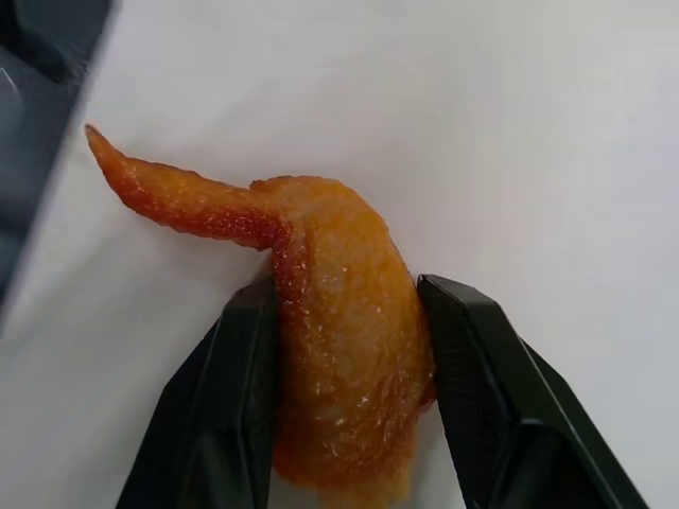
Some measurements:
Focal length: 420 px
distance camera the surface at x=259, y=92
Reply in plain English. The camera is separated from the surface at x=259, y=92 by 4 inches.
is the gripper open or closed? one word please open
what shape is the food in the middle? it's a plump, rounded piece with a thin pointed tip bent out to the left.
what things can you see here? a chicken wing, black gripper fingers, a white surface, something dark in the corner
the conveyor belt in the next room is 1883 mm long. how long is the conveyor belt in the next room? 1883 mm
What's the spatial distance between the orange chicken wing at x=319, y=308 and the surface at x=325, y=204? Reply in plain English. The 3D distance between the orange chicken wing at x=319, y=308 and the surface at x=325, y=204 comes to 1 inch.
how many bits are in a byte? eight bits
